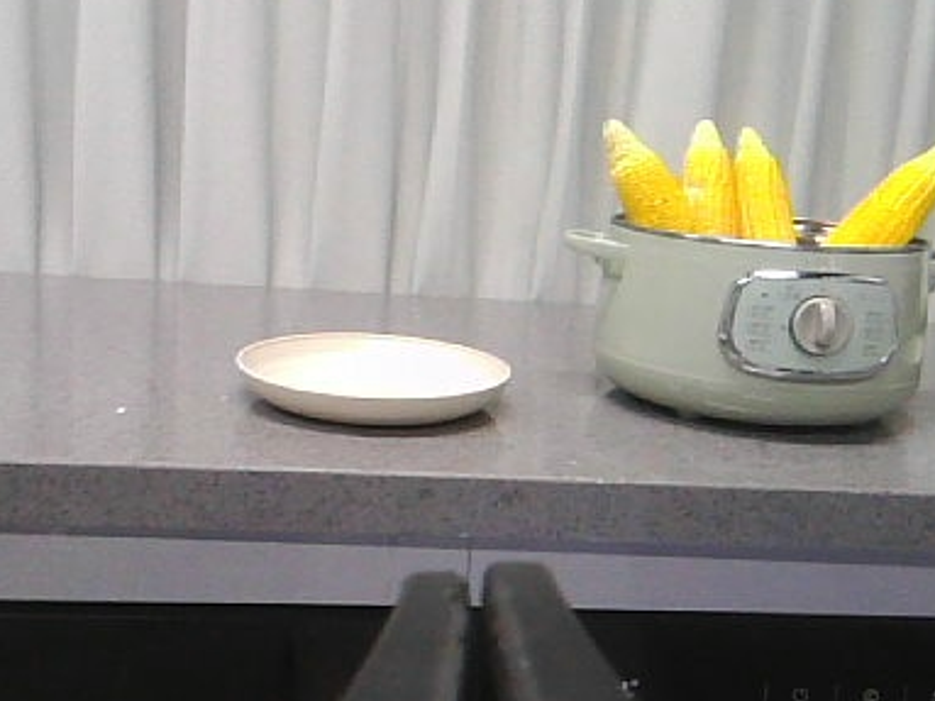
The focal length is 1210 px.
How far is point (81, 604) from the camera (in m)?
0.718
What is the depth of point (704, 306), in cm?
83.8
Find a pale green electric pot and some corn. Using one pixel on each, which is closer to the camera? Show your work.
Pale green electric pot: pixel (760, 333), depth: about 81.8 cm
Corn: pixel (884, 218), depth: about 93.0 cm
Depths: 81.8 < 93.0
Closer to the camera: pale green electric pot
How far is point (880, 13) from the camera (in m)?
1.295
